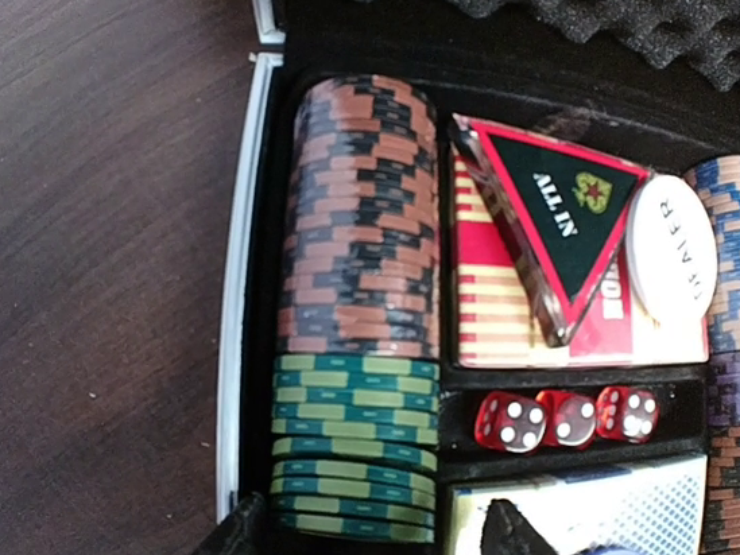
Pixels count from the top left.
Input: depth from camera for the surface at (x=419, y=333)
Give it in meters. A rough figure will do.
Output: It's about 0.10 meters away.
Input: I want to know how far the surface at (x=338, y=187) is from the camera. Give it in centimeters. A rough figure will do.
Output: I'd estimate 10 centimeters.
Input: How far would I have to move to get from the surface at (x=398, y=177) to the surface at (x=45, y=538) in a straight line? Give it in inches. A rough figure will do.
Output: Around 6 inches.
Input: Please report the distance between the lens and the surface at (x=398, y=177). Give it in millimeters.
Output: About 101 millimeters.
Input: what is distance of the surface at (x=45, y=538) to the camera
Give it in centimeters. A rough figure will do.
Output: Estimated at 11 centimeters.
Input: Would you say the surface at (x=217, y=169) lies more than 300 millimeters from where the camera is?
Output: No.
